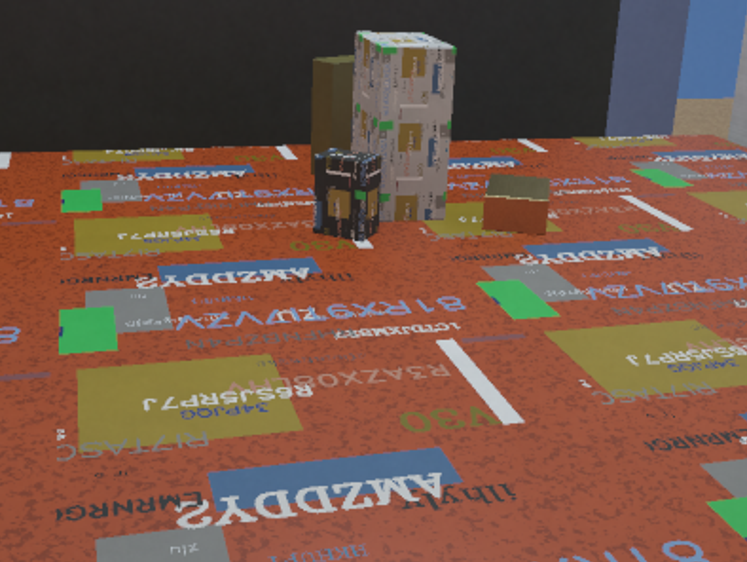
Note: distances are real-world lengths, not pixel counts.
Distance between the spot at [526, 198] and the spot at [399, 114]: 12.3cm
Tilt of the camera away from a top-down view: 69 deg
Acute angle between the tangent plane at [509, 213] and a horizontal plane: 90 deg
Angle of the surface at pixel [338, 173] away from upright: 0 deg
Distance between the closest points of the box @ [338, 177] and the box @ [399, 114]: 2.4cm
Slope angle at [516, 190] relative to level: 2 deg
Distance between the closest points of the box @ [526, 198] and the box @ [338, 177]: 8.7cm
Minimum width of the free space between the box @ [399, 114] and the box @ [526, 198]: 3.3cm
